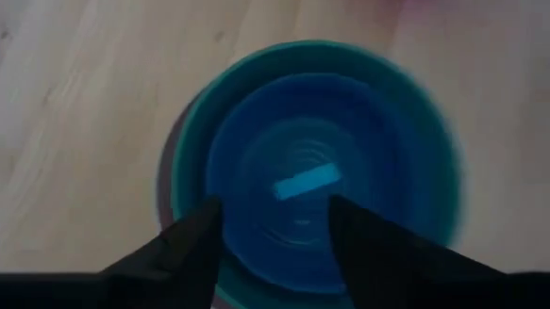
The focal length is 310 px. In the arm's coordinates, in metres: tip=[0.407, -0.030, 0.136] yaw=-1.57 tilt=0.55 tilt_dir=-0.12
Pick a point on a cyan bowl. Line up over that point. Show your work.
Cyan bowl: pixel (437, 159)
Going straight down, the gripper lands at: (258, 210)
Offset right in the picture ~ 0.095 m
Offset up in the picture ~ 0.027 m
Picture right, in the arm's axes = (cos(yaw), sin(yaw)) = (cos(-1.57), sin(-1.57)) = (0.001, -1.000)
Picture up, in the arm's axes = (-sin(yaw), cos(yaw)) = (1.000, 0.001)
Move = offset right * picture right + offset up * picture up = 0.095 * (0.001, -1.000) + 0.027 * (1.000, 0.001) = (0.027, -0.095) m
Target = tip + move = (0.407, -0.030) + (0.027, -0.095) = (0.434, -0.125) m
Distance to move = sqrt(0.027**2 + (-0.095)**2) = 0.099 m
Lined up to begin with (within 0.02 m)? 0.099 >= 0.02, so no
